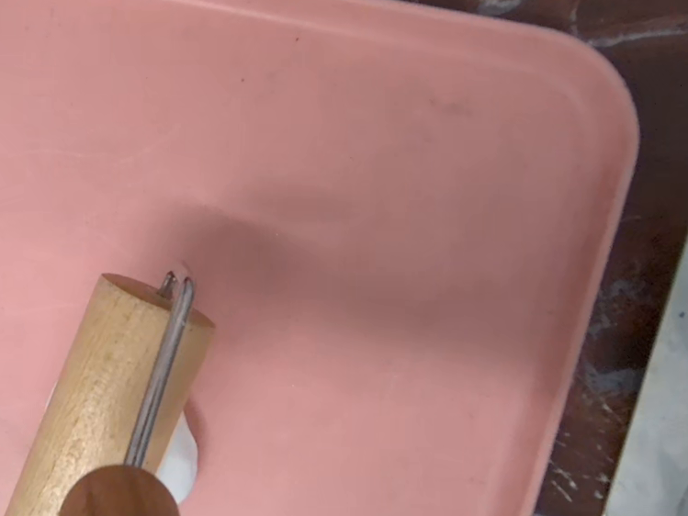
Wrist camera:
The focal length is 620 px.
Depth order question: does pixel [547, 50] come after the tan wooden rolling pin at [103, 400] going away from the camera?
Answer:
Yes
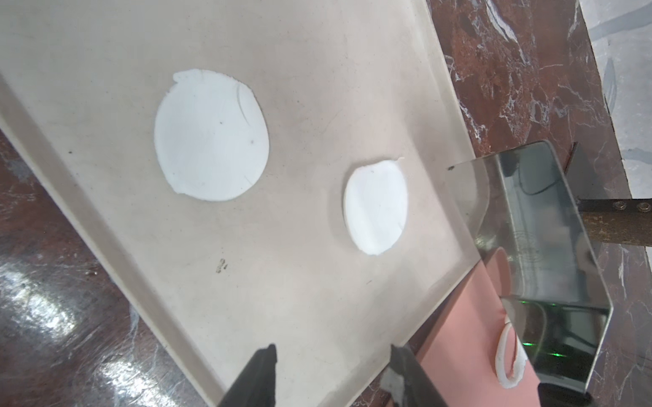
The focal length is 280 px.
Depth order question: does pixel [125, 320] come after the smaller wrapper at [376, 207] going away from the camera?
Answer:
No
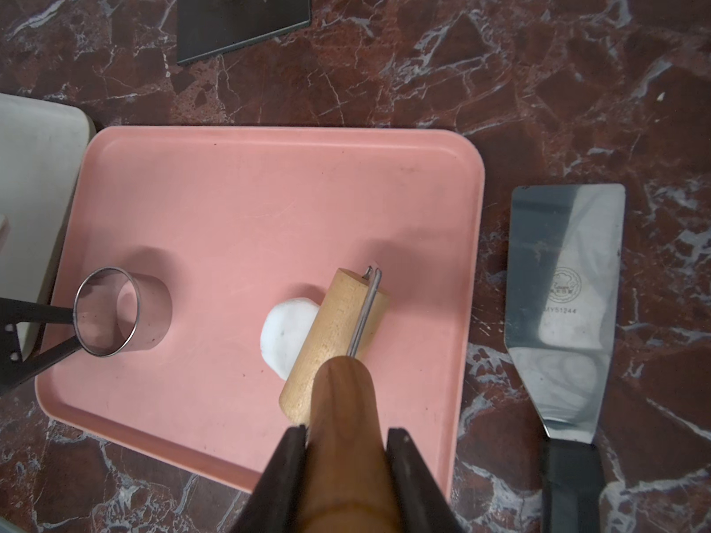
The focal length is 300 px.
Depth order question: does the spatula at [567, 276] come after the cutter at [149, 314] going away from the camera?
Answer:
No
